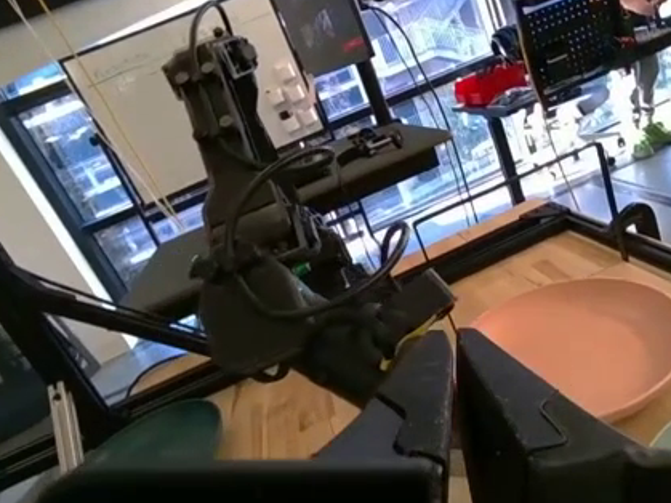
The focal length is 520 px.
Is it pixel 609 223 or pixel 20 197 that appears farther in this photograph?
pixel 20 197

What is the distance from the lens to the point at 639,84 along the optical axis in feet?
10.078

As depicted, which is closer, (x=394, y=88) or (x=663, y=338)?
(x=663, y=338)

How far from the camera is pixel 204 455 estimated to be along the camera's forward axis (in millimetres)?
602

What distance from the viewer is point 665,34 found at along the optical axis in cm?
224.5

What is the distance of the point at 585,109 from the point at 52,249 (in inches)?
136.99

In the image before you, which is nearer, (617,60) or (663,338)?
(663,338)

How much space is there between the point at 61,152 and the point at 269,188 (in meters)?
3.539

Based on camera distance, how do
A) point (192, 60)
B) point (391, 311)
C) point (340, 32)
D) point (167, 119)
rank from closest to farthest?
1. point (391, 311)
2. point (192, 60)
3. point (340, 32)
4. point (167, 119)

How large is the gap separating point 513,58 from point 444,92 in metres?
0.856

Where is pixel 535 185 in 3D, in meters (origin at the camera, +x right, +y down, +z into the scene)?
(1.294, -0.430, 3.223)

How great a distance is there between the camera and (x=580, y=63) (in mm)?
2218

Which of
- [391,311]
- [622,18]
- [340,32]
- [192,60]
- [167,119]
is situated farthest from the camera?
[167,119]

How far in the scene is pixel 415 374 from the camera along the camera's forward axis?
0.264 feet

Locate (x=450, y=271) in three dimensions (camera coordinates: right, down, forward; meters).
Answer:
(0.172, 0.030, 0.754)

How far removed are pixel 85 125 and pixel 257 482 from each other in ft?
12.494

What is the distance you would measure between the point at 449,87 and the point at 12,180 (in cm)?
273.5

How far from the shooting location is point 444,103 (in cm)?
339.1

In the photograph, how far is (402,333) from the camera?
14.54 inches

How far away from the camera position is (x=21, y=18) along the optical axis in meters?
3.204

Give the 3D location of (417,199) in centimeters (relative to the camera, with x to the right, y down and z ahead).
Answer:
(52.6, -32.9, 326.0)

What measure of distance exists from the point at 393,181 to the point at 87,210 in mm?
3052

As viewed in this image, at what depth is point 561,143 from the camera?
325.1 cm
